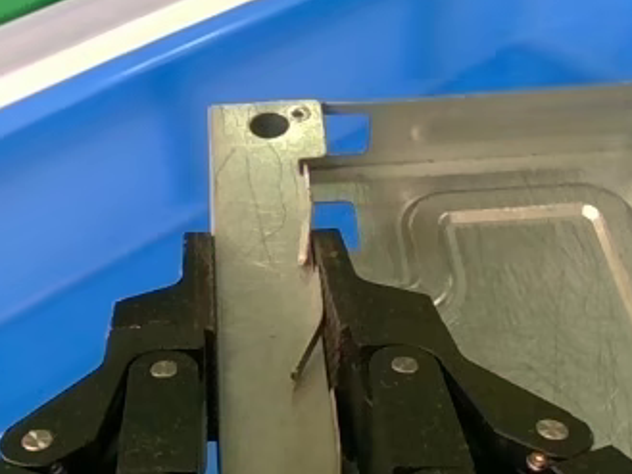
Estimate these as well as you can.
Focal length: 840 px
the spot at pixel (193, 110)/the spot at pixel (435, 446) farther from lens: the spot at pixel (193, 110)
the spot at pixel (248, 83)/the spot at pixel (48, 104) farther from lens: the spot at pixel (248, 83)
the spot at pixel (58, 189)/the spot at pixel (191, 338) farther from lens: the spot at pixel (58, 189)
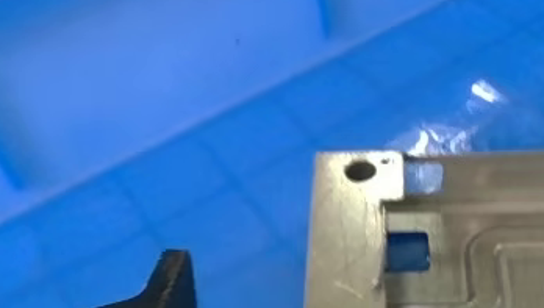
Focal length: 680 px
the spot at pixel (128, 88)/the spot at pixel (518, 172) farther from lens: the spot at pixel (128, 88)
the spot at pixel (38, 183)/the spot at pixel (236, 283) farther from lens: the spot at pixel (38, 183)
